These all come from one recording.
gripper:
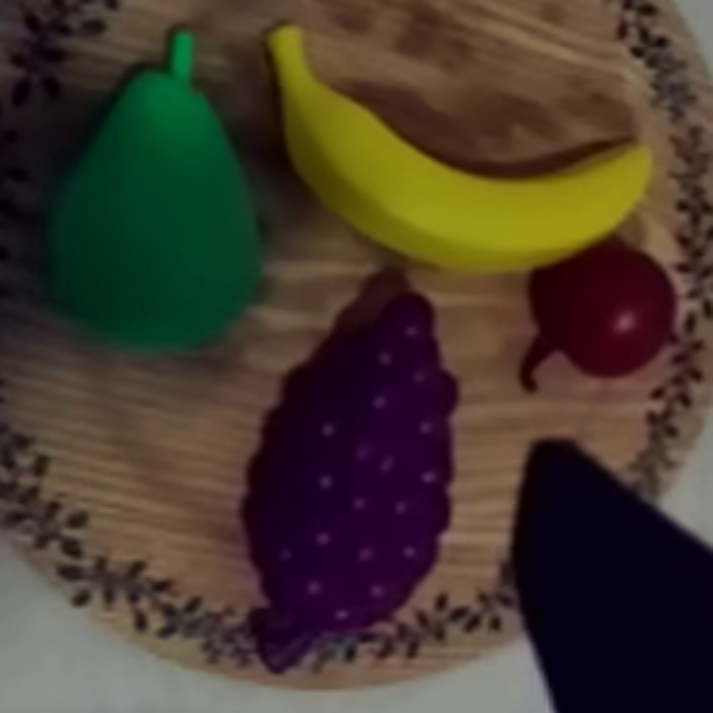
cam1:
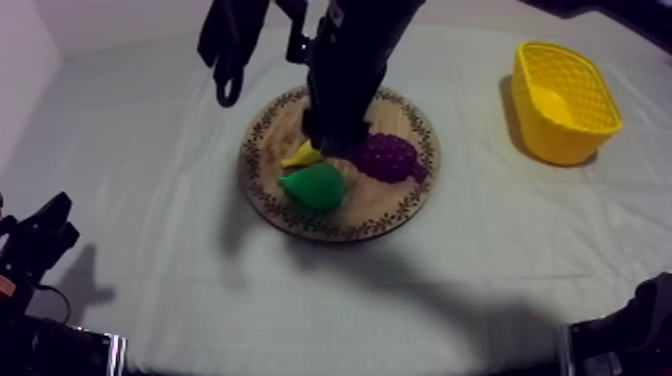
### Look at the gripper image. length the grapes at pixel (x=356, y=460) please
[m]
Physically, the grapes at pixel (x=356, y=460) is about 0.113 meters in length.

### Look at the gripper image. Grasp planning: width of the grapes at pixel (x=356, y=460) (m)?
A grasp on the grapes at pixel (x=356, y=460) requires a jaw opening of about 0.067 meters.

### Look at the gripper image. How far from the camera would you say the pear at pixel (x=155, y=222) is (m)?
The pear at pixel (x=155, y=222) has a depth from the camera of 0.277 meters.

